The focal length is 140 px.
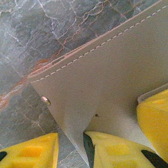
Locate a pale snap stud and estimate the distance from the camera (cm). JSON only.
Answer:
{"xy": [46, 100], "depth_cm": 7.3}

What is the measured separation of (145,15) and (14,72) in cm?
7.3

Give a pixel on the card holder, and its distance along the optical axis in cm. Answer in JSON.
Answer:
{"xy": [112, 73], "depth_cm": 7.5}

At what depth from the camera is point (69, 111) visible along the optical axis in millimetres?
78

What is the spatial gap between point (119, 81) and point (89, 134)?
0.036 metres

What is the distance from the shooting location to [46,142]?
0.072 meters

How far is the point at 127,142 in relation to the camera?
0.072m

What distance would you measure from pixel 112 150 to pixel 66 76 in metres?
0.044

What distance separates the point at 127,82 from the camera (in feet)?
0.259

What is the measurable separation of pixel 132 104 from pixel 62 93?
43 millimetres

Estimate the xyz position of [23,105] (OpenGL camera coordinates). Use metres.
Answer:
(-0.037, -0.013, -0.081)

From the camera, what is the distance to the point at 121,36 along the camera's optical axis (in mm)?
69

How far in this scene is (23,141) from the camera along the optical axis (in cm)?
8.8

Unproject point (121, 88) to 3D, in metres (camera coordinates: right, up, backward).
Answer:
(0.021, -0.002, -0.079)

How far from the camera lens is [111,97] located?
0.080 meters

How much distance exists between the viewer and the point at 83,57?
0.069 metres
